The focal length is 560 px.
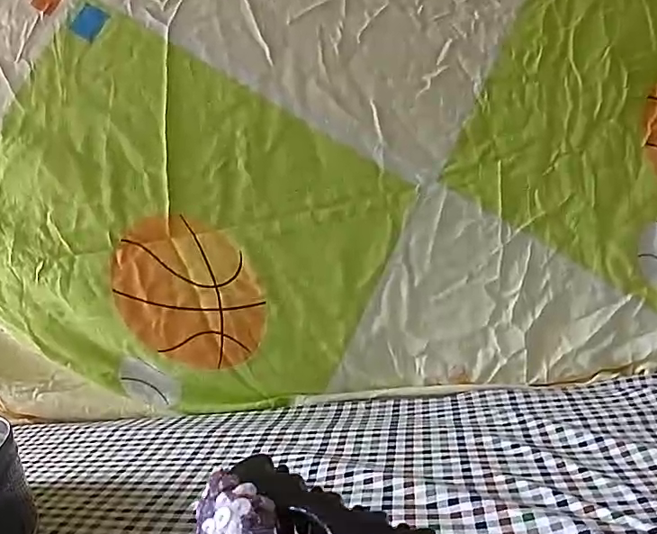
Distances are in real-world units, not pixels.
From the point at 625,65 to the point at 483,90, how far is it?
16.6cm

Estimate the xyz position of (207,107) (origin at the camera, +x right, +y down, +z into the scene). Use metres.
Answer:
(-0.116, -0.159, 0.517)

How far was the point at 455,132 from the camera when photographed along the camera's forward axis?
514 mm

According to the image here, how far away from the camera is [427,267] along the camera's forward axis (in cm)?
52.0

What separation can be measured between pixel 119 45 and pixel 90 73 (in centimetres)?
4.0

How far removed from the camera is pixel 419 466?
0.37 metres

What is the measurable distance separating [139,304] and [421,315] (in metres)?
0.28

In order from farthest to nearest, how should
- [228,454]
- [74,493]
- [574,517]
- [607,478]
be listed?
1. [228,454]
2. [74,493]
3. [607,478]
4. [574,517]

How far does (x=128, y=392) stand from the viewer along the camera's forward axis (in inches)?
21.99

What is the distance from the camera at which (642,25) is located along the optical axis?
0.50 m

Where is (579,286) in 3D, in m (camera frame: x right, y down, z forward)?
(0.248, 0.010, 0.513)

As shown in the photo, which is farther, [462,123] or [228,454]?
[462,123]

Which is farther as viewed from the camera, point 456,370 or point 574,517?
point 456,370

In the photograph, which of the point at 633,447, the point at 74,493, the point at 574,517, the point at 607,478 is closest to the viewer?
the point at 574,517

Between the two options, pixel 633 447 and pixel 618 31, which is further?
pixel 618 31

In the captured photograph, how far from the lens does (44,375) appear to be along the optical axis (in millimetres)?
560

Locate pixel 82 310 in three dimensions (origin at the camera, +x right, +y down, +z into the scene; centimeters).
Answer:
(-25.4, 3.4, 53.3)

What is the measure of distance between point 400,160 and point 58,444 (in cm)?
43.7

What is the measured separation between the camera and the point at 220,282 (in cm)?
52.6

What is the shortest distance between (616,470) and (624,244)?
0.27m

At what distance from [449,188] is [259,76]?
211 mm

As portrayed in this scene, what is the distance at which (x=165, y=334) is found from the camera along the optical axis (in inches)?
21.01

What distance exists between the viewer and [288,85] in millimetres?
516
